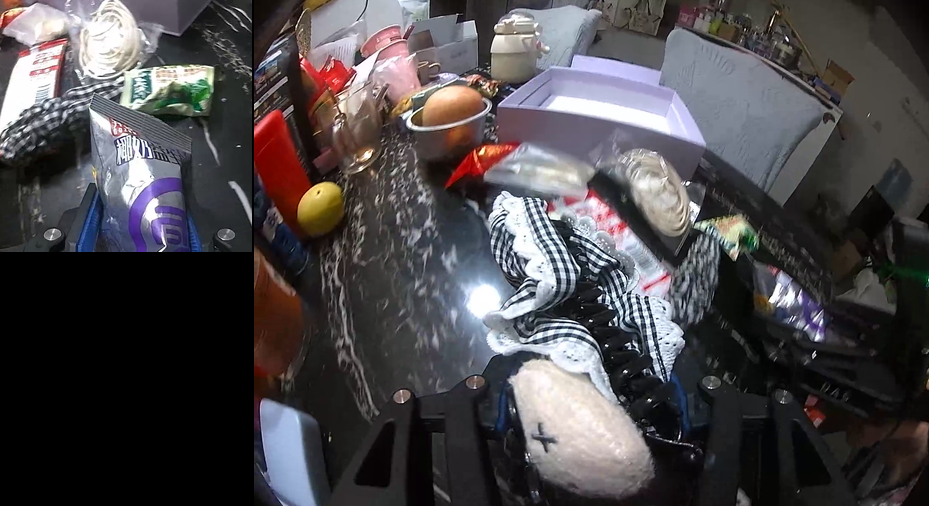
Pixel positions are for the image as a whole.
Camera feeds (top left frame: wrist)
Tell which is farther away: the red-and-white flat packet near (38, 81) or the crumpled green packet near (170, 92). the red-and-white flat packet
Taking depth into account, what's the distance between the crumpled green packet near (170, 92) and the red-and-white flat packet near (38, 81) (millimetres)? 116 millimeters
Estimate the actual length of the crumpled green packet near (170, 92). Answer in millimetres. 59 millimeters
